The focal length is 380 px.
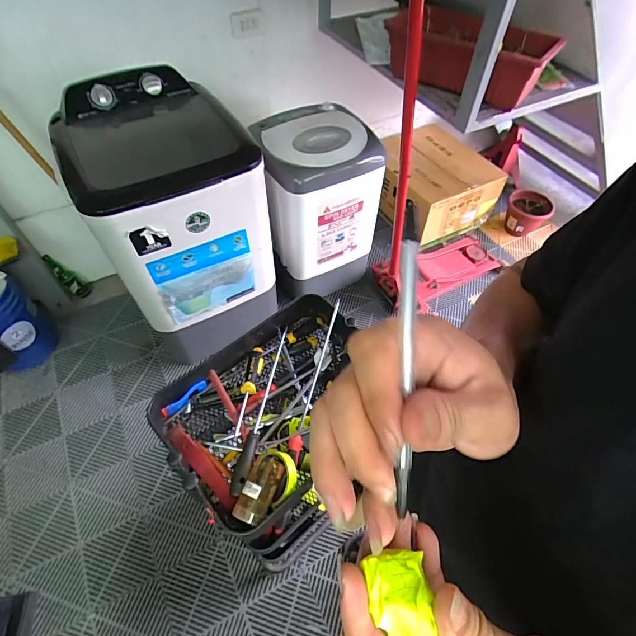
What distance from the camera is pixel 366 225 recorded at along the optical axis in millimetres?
1566

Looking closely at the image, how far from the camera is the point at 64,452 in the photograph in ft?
4.565

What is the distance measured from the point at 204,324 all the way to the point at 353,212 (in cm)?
70.1

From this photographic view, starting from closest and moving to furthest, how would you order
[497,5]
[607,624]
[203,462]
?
[607,624] → [203,462] → [497,5]

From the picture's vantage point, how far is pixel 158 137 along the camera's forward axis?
3.817 feet

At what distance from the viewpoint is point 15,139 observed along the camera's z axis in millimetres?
1237

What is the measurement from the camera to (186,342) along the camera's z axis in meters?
1.536

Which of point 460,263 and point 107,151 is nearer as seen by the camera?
point 107,151

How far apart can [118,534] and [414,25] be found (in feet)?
5.443

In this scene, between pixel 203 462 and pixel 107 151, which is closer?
pixel 203 462

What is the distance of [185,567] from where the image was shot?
1206mm

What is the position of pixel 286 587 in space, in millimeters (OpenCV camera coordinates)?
(-94, 820, 1170)

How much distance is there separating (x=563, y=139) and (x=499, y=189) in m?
0.348

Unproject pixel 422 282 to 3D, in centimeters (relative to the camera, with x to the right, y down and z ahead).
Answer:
(45.4, -15.3, 166.4)

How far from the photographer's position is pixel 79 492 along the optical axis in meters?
1.314

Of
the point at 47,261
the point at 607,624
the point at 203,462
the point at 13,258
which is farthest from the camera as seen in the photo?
the point at 47,261

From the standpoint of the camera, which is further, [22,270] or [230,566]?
[22,270]

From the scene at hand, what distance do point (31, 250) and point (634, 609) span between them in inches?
78.64

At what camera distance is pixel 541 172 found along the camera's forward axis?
216.7cm

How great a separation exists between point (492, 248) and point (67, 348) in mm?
2054

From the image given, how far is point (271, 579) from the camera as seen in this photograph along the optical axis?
118.3 centimetres

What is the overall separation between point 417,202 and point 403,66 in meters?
0.840

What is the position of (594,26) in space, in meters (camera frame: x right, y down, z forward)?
(0.695, -0.732, 0.961)
